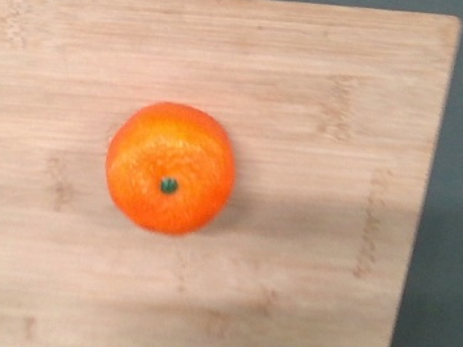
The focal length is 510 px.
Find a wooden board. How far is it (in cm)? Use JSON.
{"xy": [4, 84], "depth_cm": 29.0}
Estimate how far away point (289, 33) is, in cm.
27.2
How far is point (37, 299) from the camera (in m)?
0.329
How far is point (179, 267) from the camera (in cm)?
31.5
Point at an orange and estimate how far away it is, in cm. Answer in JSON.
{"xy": [169, 169], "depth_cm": 24.1}
